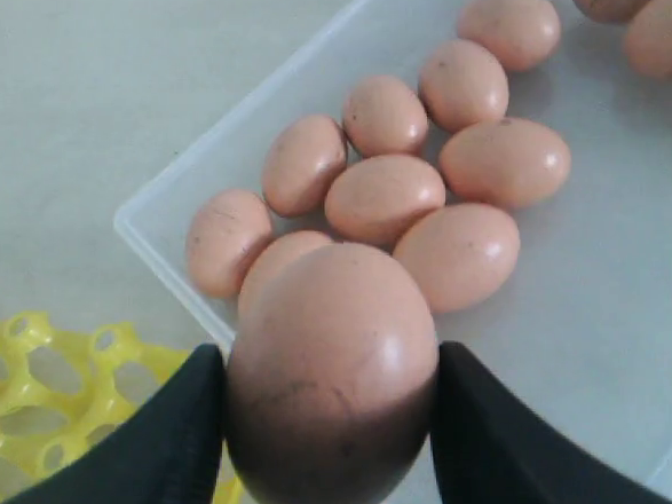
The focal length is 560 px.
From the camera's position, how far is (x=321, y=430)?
9.5 cm

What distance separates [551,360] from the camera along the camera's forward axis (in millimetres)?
248

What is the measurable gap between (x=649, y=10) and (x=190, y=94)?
277 mm

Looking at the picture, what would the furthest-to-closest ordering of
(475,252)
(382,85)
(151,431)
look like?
1. (382,85)
2. (475,252)
3. (151,431)

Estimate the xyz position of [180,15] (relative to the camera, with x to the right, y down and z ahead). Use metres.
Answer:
(-0.120, -0.182, 0.432)

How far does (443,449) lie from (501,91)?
0.211 metres

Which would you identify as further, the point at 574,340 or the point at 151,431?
the point at 574,340

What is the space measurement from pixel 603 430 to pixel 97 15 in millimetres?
459

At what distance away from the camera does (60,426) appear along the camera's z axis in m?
0.279

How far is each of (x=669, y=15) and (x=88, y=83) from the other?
37.3 cm

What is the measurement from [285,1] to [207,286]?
0.248 meters

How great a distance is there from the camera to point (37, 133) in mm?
405

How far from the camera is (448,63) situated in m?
0.285

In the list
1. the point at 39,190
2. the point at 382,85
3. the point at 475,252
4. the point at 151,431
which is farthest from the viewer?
the point at 39,190

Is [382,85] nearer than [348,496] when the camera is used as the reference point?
No

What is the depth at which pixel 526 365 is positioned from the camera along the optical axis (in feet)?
0.816

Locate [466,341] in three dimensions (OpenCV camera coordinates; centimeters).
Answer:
(6.0, 4.1, 26.0)

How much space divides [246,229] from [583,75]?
20.7cm

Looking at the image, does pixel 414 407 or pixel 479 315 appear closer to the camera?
pixel 414 407

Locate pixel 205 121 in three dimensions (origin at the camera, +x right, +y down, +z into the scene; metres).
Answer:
(-0.087, -0.086, 0.373)

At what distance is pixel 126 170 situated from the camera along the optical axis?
36.8 cm

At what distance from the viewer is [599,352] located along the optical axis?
245 mm

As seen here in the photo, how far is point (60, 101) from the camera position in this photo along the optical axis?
416 millimetres
